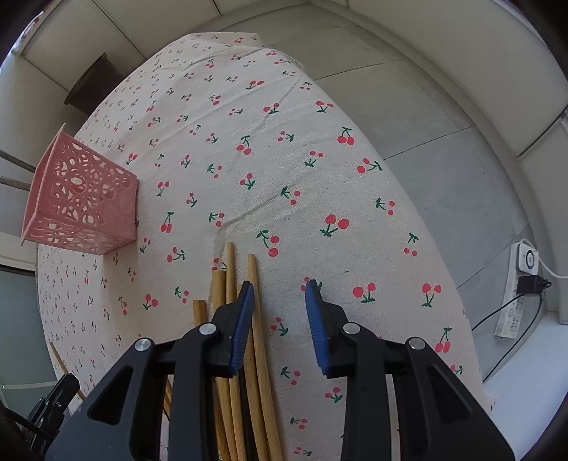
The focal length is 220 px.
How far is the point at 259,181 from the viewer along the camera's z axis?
0.15 m

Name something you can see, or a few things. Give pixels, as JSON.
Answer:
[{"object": "power strip", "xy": [509, 316]}]

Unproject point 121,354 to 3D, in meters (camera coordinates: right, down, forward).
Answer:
(-0.156, 0.118, 0.148)

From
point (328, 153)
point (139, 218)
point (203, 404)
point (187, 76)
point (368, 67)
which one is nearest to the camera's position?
point (203, 404)

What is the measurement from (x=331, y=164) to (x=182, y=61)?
265 mm

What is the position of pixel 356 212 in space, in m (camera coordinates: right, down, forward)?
(0.047, -0.013, 0.128)

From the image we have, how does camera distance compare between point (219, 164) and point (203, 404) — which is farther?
point (219, 164)

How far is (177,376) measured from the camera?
0.171 ft

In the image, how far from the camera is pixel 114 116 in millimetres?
223

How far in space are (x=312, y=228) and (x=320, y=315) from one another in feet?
0.20

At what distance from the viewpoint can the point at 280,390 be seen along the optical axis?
116 millimetres

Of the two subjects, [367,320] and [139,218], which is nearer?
[367,320]

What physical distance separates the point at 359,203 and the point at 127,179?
195 millimetres

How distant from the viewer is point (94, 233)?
0.423 ft

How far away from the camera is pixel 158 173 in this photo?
0.570 feet

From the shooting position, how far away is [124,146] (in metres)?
0.20

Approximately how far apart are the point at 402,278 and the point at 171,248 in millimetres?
162

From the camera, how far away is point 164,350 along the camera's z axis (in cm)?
6.8
